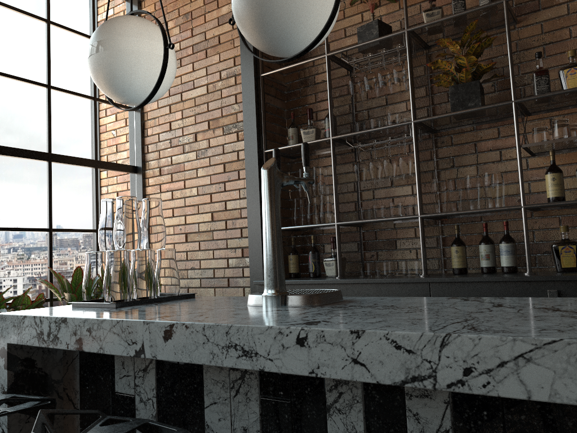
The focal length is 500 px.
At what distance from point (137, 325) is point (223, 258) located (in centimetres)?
243

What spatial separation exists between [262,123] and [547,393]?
3.07 metres

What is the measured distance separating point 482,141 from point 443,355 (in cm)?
255

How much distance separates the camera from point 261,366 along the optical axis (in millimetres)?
1117

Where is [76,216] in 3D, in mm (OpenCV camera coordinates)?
(-1629, -2, 3837)

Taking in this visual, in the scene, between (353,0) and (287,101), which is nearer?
(353,0)

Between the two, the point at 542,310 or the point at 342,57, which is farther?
the point at 342,57

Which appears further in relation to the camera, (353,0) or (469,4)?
(353,0)

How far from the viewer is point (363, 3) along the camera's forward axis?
363cm

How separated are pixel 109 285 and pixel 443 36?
8.67ft

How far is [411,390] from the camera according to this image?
3.71 feet

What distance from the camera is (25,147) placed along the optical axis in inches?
140

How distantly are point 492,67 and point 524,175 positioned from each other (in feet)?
2.19

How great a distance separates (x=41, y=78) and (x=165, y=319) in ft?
10.1

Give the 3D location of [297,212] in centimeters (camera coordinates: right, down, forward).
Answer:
(6, -3, 358)

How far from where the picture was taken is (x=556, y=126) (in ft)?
8.60

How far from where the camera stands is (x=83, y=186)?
3.90 metres

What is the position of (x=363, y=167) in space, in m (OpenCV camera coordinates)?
(0.48, -0.32, 3.23)

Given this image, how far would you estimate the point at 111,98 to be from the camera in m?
1.95

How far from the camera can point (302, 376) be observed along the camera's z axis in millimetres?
1296

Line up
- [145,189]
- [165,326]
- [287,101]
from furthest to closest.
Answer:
[145,189] → [287,101] → [165,326]

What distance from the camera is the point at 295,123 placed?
147 inches

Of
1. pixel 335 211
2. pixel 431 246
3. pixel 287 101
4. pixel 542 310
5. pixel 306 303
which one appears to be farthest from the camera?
pixel 287 101
